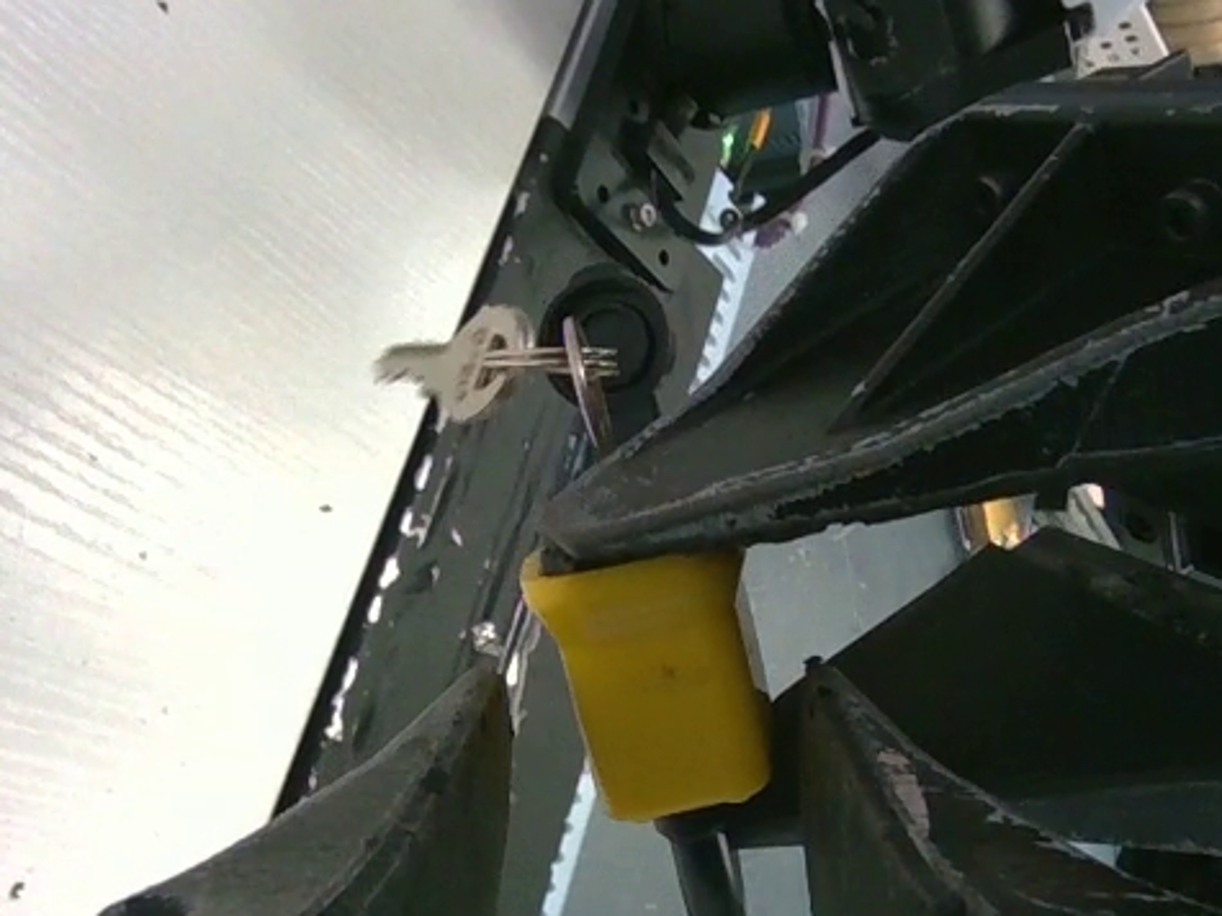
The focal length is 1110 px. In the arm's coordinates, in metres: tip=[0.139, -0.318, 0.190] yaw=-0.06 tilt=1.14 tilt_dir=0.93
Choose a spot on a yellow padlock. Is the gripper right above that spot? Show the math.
Yellow padlock: pixel (636, 618)
Spot straight below the gripper: (651, 672)
Offset right in the image ≈ -0.014 m
Offset up in the image ≈ 0.008 m
Image right, in the arm's axes = (cos(yaw), sin(yaw)) = (cos(-0.06), sin(-0.06)) = (0.998, -0.060)
Image up, in the arm's axes = (-sin(yaw), cos(yaw)) = (0.060, 0.998)
Move = offset right · image right + offset up · image up = -0.014 · (0.998, -0.060) + 0.008 · (0.060, 0.998) = (-0.013, 0.009) m
Target = tip + move = (0.139, -0.318) + (-0.013, 0.009) = (0.126, -0.309) m
Length of the move = √((-0.013)² + 0.009²) = 0.016 m
Lined up (within 0.02 m)? 0.016 < 0.02, so yes
